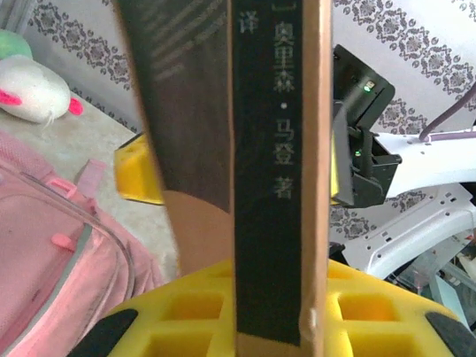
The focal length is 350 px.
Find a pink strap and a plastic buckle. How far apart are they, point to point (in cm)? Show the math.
Pink strap: at (91, 175), depth ≈ 54.7 cm
Plastic buckle: at (57, 184), depth ≈ 44.4 cm
Difference across the image ≈ 1.2 cm
Depth difference = 54.7 − 44.4 = 10.3 cm
Total distance = √(difference across the image² + depth difference²) = √(1.2² + 10.3²) = 10.4 cm
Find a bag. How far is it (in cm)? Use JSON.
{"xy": [72, 264], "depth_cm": 33.4}
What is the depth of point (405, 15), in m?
0.662
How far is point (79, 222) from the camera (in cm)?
39.4
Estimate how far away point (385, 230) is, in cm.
49.4
